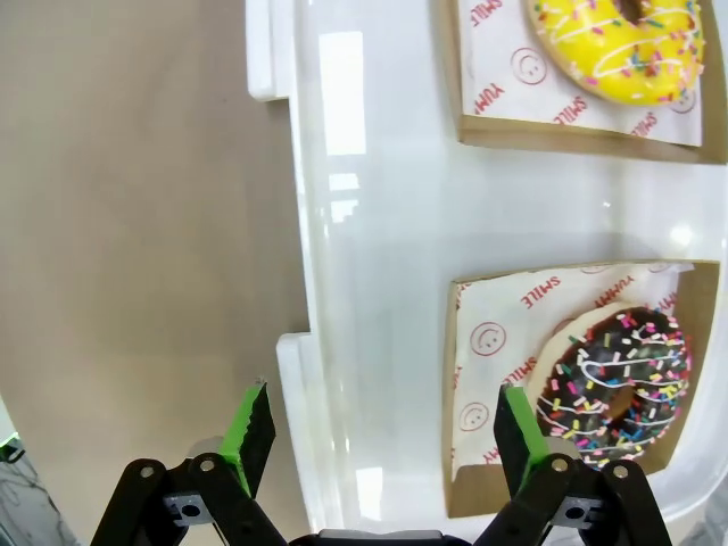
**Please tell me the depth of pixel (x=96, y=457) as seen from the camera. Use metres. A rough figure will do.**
0.24 metres

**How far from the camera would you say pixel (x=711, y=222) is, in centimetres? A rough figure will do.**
17 centimetres

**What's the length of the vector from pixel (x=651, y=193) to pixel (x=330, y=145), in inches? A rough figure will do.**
6 inches

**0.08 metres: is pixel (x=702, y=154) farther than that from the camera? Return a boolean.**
true

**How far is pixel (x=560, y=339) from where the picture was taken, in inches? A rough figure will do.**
7 inches

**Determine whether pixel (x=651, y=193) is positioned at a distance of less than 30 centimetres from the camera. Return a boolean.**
true

